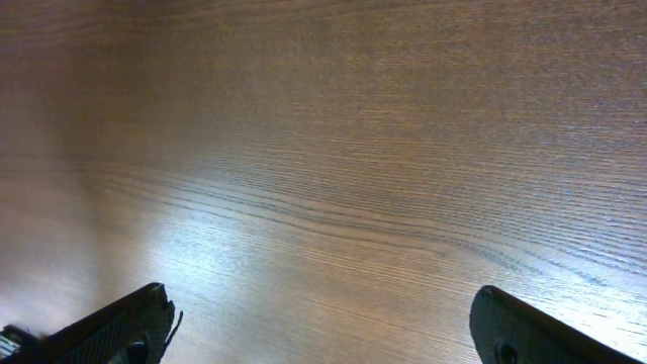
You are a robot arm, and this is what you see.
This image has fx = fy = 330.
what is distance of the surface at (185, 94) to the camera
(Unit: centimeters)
30.6 cm.
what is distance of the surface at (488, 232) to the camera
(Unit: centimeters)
22.7 cm.
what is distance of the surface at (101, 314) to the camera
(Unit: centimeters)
7.0 cm.
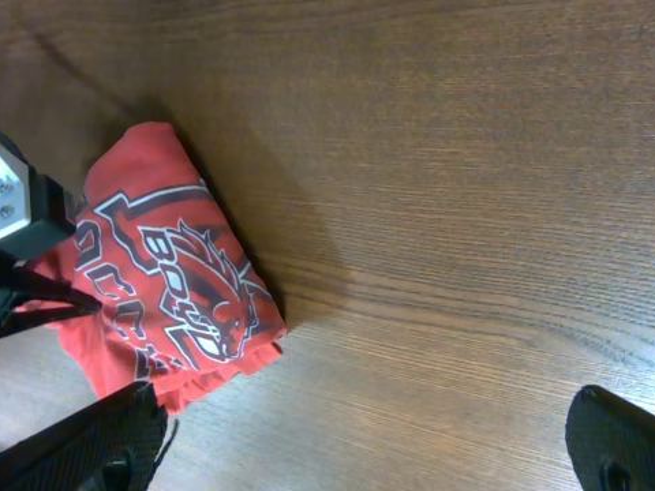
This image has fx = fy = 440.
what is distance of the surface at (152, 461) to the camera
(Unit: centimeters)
9.6 cm.
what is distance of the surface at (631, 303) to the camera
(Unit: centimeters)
20.6 cm.
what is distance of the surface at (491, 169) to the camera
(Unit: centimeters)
22.3 cm.
